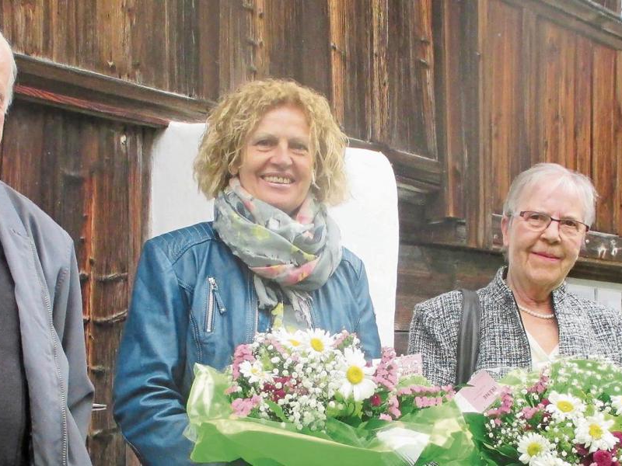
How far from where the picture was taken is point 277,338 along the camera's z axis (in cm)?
232

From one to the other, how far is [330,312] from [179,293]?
442 mm

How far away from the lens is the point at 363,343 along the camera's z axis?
293cm

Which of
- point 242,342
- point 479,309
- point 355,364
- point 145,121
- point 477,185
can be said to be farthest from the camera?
point 477,185

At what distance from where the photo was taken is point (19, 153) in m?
3.47

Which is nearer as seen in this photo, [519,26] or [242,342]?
[242,342]

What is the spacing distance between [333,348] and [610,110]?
5034 mm

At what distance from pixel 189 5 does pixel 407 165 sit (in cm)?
152

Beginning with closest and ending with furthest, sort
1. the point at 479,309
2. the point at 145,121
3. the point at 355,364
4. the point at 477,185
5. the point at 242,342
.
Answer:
the point at 355,364
the point at 242,342
the point at 479,309
the point at 145,121
the point at 477,185

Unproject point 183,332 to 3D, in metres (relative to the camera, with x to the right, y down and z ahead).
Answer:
(-0.31, 0.24, 2.64)

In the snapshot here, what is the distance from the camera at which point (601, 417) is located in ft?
8.03

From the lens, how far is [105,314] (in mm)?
3714

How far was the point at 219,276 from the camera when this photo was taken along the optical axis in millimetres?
2743

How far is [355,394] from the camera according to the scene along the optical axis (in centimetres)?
222

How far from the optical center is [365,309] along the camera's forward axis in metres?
3.01

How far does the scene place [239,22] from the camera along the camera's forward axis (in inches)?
168

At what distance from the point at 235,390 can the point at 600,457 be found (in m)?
0.83

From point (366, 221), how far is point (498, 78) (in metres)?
2.14

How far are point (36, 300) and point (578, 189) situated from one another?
1.75m

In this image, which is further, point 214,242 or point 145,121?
point 145,121

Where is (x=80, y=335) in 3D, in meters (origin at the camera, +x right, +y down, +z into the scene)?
(-0.56, 0.25, 2.65)

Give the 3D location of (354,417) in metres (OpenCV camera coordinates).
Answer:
(0.09, 0.39, 2.26)

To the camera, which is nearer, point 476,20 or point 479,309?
point 479,309
